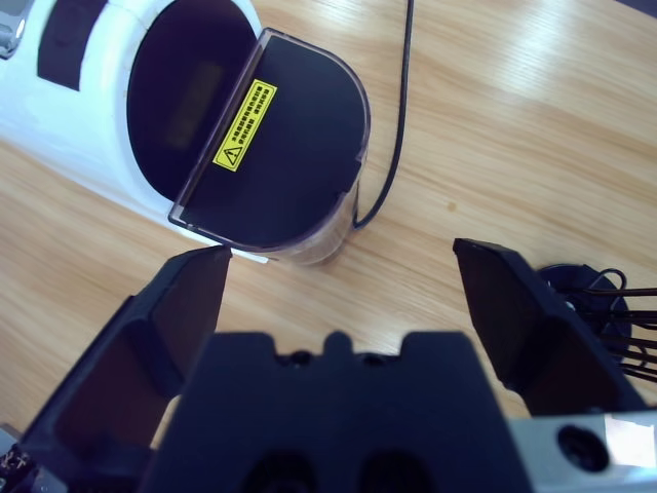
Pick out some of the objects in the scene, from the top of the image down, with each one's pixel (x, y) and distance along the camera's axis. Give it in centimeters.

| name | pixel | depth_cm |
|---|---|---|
| white and black machine | [206, 123] | 14.3 |
| black metal rack | [600, 299] | 26.6 |

